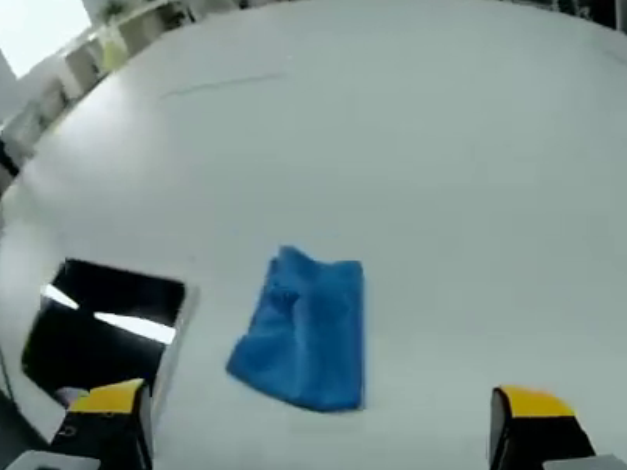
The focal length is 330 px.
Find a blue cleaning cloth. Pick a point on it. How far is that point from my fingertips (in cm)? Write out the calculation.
Where the fingertips would meet: pixel (331, 375), depth: about 12.8 cm
Blue cleaning cloth: pixel (300, 351), depth: about 21.1 cm
Ahead = object depth - fingertip depth = 21.1 - 12.8 = 8.3 cm
Right of the fingertips: about -1.4 cm
Down from the fingertips: about 1.8 cm
Distance = sqrt(ahead^2 + right^2 + down^2) = sqrt(8.3^2 + (-1.4)^2 + 1.8^2) = 8.6 cm
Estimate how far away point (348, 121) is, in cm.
36.9
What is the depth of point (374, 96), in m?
0.394
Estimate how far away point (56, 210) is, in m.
0.424
